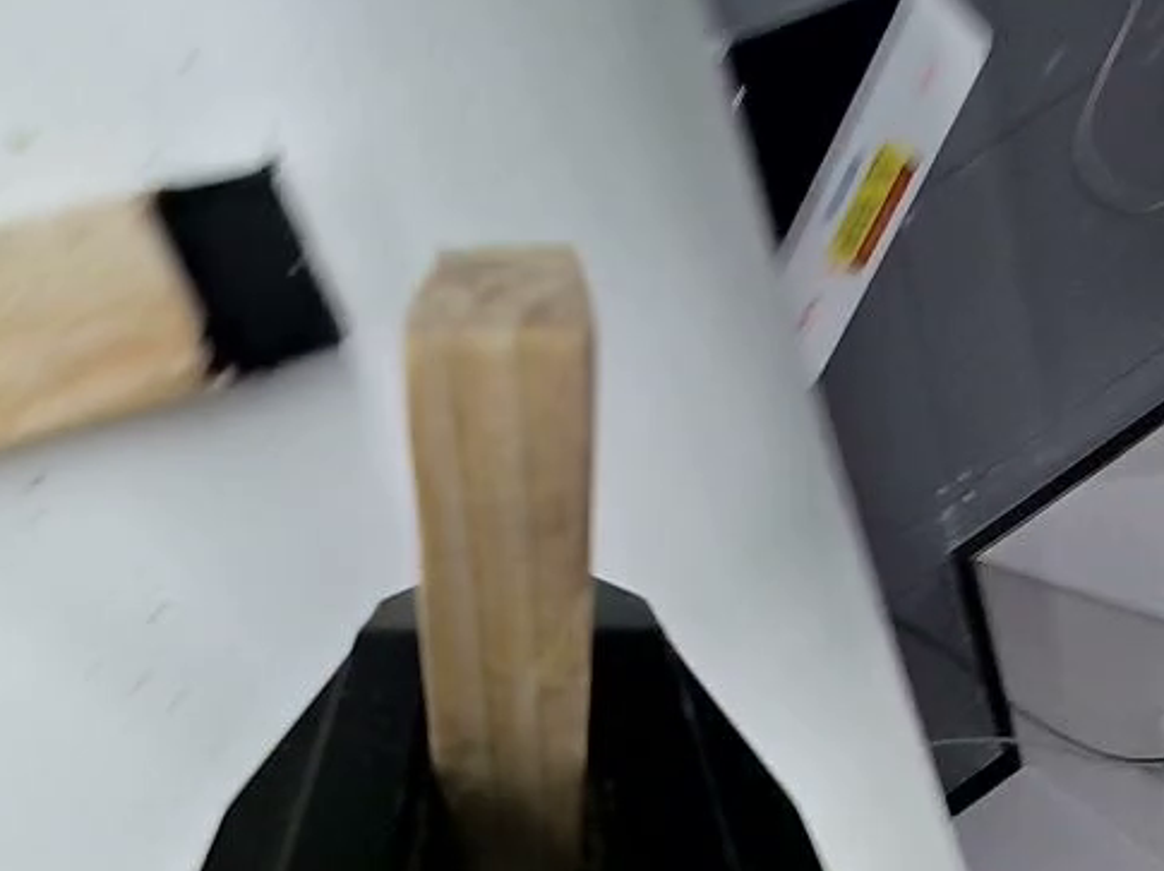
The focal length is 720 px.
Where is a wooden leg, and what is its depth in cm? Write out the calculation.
Pixel: (507, 531)
Edge pixels: (421, 646), (589, 646)
Apparent size = 589 - 421 = 168 px
Actual size ≈ 1.3 cm
Depth = focal length · actual size / apparent size = 720 · 1.3 / 168 = 5.6 cm
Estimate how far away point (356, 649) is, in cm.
7.2
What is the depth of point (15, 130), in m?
0.138
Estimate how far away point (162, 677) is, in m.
0.186
